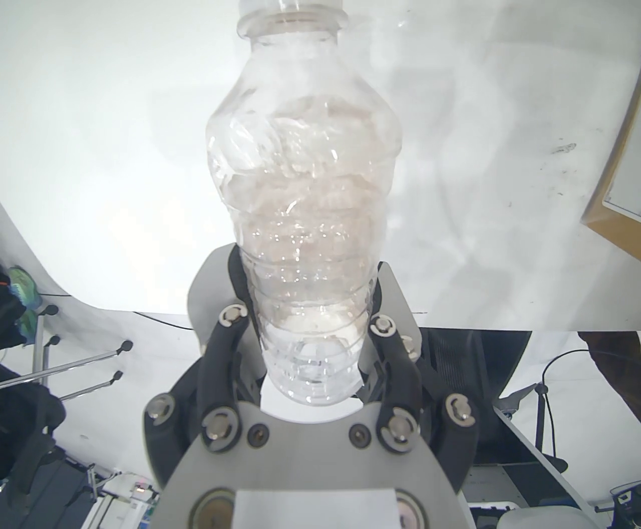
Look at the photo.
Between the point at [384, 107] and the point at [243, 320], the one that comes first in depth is the point at [243, 320].
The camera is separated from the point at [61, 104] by 14 cm.
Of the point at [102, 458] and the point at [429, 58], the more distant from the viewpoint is the point at [102, 458].
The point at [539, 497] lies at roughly 39 cm from the camera.
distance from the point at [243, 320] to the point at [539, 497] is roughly 69 cm
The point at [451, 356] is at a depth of 65 cm.
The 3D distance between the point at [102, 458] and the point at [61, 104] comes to 473 cm.
